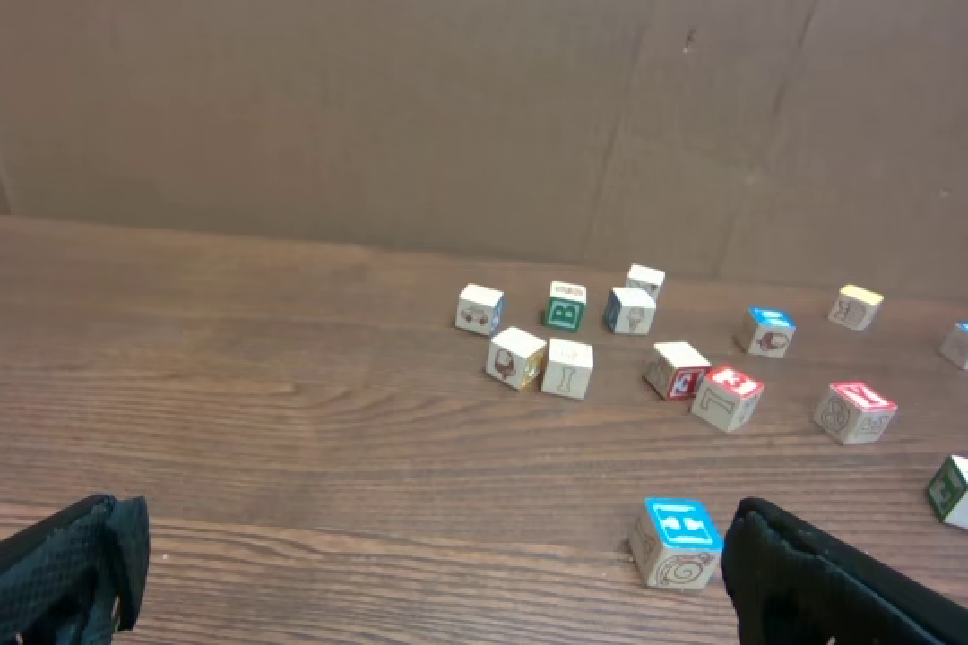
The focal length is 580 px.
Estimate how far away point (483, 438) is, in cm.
37.2
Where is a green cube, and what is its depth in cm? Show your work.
Location: (569, 294)
Edge pixels: (562, 328), (571, 284)
Size in the image = √((571 - 562)² + (328 - 284)²) = 45 px
True size ≈ 3.8 cm
Depth = focal length × true size / size in the image = 580 × 3.8 / 45 = 49.0 cm
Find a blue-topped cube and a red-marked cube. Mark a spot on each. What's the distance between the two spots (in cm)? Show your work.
Blue-topped cube: at (676, 540), depth ≈ 27.6 cm
Red-marked cube: at (728, 395), depth ≈ 39.0 cm
Offset across the image ≈ 10.3 cm
Depth offset = 39.0 - 27.6 = 11.4 cm
Total distance = √(offset across the image² + depth offset²) = √(10.3² + 11.4²) = 15.4 cm
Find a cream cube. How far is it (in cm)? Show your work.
Location: (513, 364)
Edge pixels: (489, 344), (540, 370)
Size in the image = √((540 - 489)² + (370 - 344)²) = 57 px
True size ≈ 4.1 cm
Depth = focal length × true size / size in the image = 580 × 4.1 / 57 = 41.7 cm
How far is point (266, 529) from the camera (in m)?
0.297
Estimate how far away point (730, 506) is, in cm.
33.4
